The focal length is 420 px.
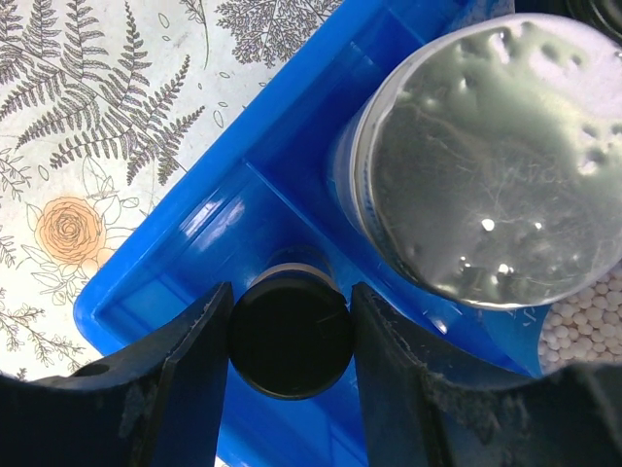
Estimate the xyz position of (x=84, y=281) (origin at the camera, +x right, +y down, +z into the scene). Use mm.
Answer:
(-134, 28, 241)

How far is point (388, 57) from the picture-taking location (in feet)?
0.647

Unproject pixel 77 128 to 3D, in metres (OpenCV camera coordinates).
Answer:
(-0.132, -0.059, 0.230)

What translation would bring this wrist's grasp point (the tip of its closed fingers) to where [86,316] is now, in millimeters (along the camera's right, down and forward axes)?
(-78, 12, 7)

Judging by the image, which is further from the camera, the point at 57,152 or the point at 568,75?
the point at 57,152

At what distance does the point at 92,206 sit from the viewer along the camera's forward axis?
0.235m

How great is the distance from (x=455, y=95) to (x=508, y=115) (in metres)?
0.010

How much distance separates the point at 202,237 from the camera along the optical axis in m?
0.233

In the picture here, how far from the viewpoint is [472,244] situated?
83 millimetres

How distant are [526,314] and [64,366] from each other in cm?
25.1

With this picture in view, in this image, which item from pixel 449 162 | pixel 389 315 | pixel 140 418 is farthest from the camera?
pixel 389 315

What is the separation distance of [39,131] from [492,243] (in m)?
0.247

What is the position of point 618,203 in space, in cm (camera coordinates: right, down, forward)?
(5.9, -0.6, 8.2)

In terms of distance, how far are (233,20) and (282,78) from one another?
0.103m

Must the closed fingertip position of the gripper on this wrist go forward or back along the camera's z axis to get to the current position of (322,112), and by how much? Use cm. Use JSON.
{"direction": "forward", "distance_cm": 7.4}

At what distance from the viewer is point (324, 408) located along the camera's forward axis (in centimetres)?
24.7

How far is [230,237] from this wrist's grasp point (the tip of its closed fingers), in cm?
9.5

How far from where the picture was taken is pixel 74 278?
0.241 meters

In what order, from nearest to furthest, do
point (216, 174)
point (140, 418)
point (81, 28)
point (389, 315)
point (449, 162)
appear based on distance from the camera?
point (140, 418), point (449, 162), point (389, 315), point (216, 174), point (81, 28)

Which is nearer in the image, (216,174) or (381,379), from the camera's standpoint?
(381,379)

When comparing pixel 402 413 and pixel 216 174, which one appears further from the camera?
pixel 216 174

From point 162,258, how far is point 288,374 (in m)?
0.090

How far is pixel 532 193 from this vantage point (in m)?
0.081

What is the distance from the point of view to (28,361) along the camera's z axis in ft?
0.807

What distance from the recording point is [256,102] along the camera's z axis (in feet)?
0.485

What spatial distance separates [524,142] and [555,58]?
0.015 m

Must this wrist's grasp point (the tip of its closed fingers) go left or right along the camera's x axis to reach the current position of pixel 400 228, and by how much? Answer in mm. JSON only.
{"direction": "right", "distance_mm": 25}
